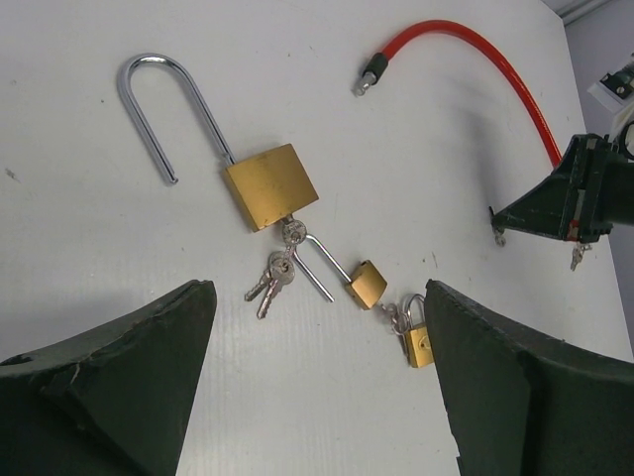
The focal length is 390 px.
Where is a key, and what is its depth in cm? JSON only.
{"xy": [280, 267], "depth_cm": 26.3}
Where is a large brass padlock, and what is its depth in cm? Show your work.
Pixel: (269, 183)
Edges: (255, 156), (285, 215)
Span in pixels = sqrt((285 - 255)^2 + (215 - 156)^2) = 66 px
Actual span: about 4.3 cm
Depth = focal length * actual span / span in pixels = 390 * 4.3 / 66 = 25.4 cm
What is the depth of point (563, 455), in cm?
6.6
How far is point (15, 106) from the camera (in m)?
0.19
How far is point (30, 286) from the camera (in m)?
0.18
